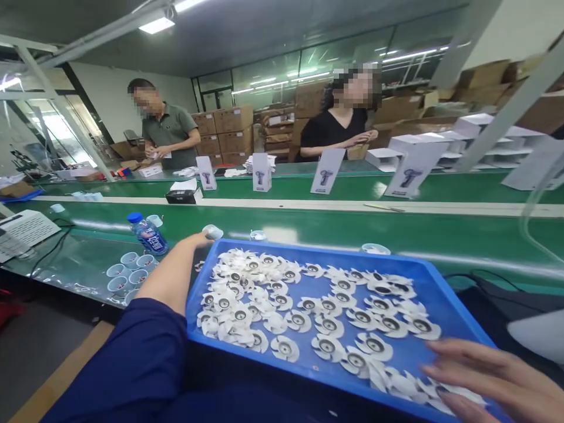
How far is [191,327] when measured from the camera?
352 mm

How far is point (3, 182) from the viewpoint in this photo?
2.334 ft

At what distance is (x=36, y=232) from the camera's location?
1.560 feet

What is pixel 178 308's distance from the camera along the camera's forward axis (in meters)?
0.270

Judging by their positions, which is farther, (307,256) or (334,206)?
(334,206)

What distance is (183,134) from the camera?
1186 mm

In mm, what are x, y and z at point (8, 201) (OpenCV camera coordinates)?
(-1989, -115, 728)

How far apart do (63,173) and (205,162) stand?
167.3 centimetres

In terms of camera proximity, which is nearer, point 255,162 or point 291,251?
point 291,251

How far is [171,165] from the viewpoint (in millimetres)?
1311

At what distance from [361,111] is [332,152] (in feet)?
3.081

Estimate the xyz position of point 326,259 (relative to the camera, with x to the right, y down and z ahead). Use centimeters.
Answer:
(10.2, 16.0, 55.1)

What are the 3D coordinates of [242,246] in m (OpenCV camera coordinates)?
(-0.104, 0.128, 0.519)

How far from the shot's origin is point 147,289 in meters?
0.260

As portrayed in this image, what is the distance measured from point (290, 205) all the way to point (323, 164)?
0.243 metres

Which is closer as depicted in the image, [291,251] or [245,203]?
[291,251]

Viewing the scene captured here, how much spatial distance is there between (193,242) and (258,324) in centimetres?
27.6

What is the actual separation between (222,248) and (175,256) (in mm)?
154

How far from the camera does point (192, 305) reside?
36.3 cm

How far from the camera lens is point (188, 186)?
2.669 feet

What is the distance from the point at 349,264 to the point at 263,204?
45.8cm
